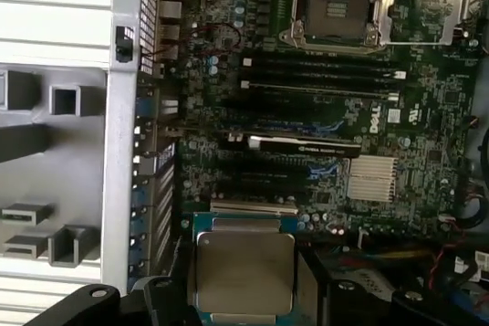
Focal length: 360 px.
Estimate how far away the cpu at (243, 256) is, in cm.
16.2
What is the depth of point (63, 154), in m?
0.382
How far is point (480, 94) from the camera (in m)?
0.365
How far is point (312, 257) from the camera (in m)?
0.147
